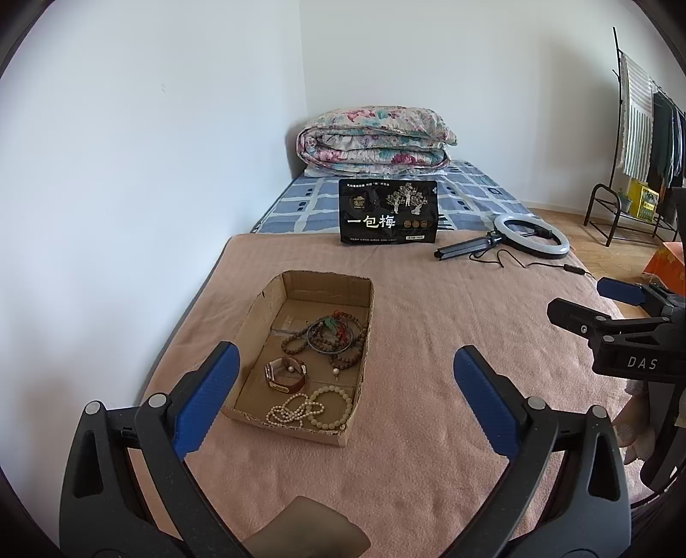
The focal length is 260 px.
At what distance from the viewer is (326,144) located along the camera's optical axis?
109.1 centimetres

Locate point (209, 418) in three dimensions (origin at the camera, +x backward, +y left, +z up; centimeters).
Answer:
(-7.7, 4.9, -5.4)

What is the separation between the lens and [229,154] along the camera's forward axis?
24.81 inches

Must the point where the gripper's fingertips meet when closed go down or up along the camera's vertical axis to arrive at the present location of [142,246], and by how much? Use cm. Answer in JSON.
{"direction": "up", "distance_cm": 7.7}

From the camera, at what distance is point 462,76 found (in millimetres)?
1204

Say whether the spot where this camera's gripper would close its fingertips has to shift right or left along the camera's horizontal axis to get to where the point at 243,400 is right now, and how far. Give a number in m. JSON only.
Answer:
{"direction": "left", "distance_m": 0.135}

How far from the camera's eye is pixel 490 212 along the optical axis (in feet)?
2.613

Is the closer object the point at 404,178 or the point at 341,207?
the point at 341,207

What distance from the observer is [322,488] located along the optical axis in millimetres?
220

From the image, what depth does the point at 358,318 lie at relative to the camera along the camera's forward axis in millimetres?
429

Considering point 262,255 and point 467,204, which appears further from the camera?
point 467,204

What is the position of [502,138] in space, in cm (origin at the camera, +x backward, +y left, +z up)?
(-138.8, -106.8, 89.2)

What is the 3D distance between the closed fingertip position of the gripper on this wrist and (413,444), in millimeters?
228

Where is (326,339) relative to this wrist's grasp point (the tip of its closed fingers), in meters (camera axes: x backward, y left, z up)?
(-0.261, 0.025, -0.069)

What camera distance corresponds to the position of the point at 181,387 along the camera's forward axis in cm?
7.3

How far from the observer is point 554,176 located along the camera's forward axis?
1.445 metres

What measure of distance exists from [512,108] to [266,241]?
1.773m

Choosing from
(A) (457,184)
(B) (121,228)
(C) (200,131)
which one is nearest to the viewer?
(B) (121,228)

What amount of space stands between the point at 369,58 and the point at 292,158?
2.754ft

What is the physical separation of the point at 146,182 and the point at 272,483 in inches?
19.59

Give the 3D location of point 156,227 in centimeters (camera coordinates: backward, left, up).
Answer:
(-39.3, 34.4, 8.0)

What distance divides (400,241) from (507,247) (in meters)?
0.292

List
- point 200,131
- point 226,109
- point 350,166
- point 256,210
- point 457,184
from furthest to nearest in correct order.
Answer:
point 350,166 > point 457,184 > point 256,210 > point 226,109 > point 200,131

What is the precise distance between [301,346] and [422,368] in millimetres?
180

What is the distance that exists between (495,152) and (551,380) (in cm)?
167.6

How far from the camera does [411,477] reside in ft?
0.731
